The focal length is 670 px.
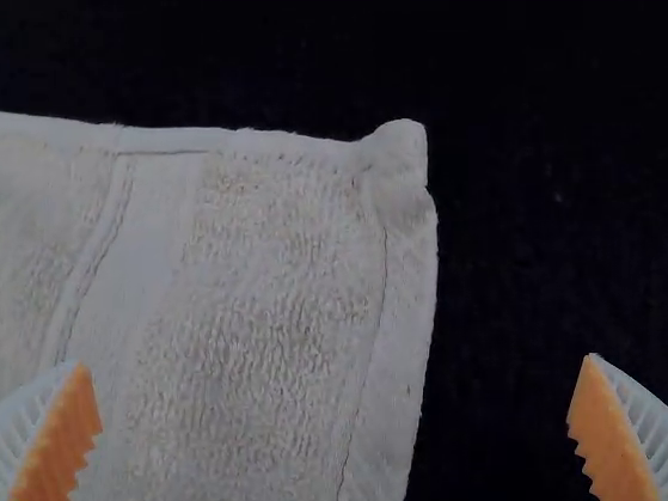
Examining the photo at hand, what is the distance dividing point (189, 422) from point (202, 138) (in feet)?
0.245

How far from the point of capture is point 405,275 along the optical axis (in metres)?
0.143

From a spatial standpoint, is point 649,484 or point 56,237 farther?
point 56,237

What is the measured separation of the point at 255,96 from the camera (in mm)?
175

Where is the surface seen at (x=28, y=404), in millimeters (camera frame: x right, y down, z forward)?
(-55, 27, 105)

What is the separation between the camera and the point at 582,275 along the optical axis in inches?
5.66

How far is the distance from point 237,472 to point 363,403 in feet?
0.099

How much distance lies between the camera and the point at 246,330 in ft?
0.472

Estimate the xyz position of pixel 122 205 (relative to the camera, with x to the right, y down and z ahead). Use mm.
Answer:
(-54, -12, 162)

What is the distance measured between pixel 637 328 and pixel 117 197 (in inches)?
5.21

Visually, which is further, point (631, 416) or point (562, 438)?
point (562, 438)

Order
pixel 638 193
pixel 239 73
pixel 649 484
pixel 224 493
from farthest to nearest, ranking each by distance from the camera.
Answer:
pixel 239 73 > pixel 638 193 > pixel 224 493 > pixel 649 484

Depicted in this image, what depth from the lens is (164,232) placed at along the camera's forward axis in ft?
0.514

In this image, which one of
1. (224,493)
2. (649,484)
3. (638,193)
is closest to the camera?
(649,484)

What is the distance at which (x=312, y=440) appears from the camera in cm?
13.2

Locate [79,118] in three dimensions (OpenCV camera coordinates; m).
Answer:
(-0.075, -0.040, 0.180)

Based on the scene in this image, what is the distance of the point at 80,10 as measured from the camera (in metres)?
0.204

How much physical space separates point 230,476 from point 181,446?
0.042 ft

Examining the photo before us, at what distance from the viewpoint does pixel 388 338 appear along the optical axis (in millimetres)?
138

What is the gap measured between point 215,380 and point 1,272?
6.8 centimetres

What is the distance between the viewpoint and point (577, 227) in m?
0.149

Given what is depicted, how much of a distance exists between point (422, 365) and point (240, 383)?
0.039 metres

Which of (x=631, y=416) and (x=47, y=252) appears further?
(x=47, y=252)
